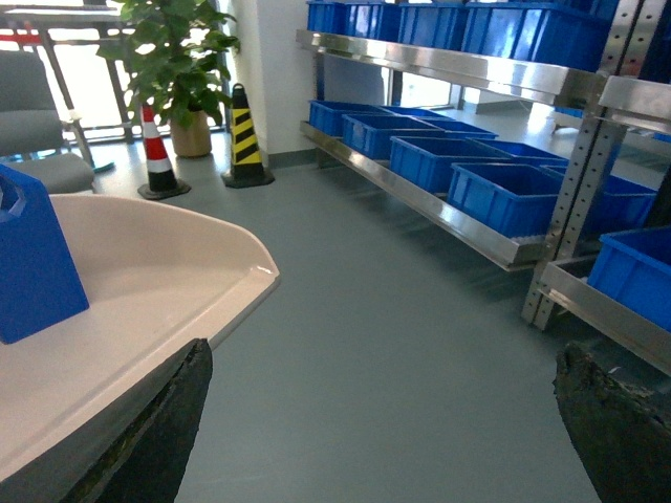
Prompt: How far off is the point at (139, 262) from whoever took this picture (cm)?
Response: 28.5 centimeters

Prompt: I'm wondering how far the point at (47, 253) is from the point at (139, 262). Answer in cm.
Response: 6.1 centimeters

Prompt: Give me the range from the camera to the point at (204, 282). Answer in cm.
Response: 27.6 centimeters

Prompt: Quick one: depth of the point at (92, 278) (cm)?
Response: 27.7 centimeters

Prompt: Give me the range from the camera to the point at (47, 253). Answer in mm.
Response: 230 millimeters

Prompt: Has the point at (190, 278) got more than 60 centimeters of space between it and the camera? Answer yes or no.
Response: No

